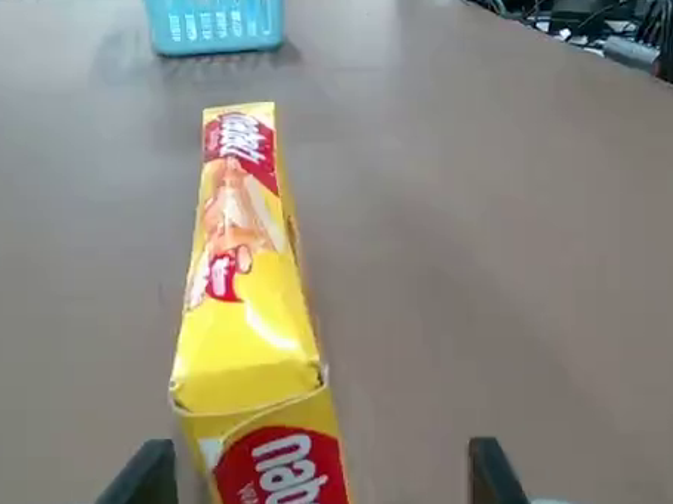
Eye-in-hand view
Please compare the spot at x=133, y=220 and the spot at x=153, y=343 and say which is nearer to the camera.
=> Pretty sure it's the spot at x=153, y=343.
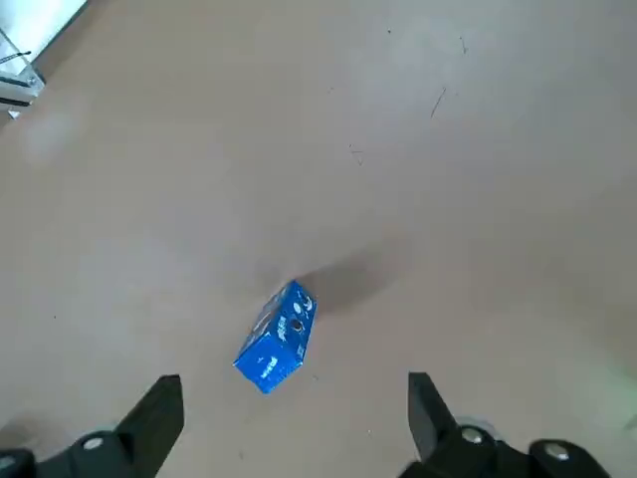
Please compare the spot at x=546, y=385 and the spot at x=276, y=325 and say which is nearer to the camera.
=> Pretty sure it's the spot at x=276, y=325.
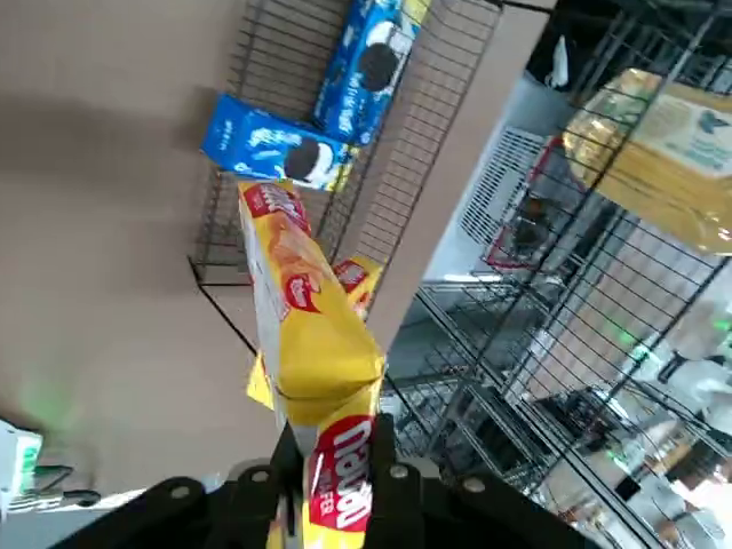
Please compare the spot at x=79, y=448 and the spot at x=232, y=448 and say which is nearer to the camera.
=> Pretty sure it's the spot at x=79, y=448.
